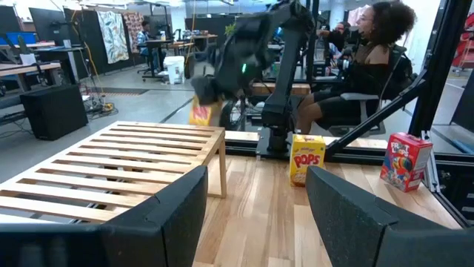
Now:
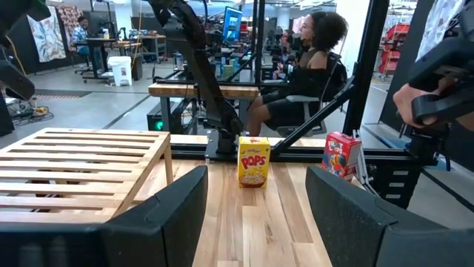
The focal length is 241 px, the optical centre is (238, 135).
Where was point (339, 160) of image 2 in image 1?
[404, 164]
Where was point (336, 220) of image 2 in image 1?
on the gripper
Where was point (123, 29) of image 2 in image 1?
[178, 30]
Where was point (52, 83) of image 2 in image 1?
[118, 82]
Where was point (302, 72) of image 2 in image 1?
[359, 67]
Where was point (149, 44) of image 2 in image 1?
[201, 43]
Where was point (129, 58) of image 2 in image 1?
[182, 57]
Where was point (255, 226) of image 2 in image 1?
[308, 226]
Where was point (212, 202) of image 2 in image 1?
[261, 200]
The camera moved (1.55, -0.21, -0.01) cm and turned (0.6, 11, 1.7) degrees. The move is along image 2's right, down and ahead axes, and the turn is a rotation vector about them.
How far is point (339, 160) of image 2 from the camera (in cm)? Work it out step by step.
Match in image 1: (404, 164)
Lens distortion: small
With the camera's turn undone = (404, 164) rotated by (-0.6, -11, -1.7) degrees = (344, 160)
Disparity in x = 344 - 339 = 5 px, too small to triangulate
Depth by eye ≈ 61.6 cm
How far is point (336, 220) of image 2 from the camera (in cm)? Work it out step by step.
Match in image 1: it moves with the camera, so can't triangulate
Depth by eye ≈ 8.0 cm
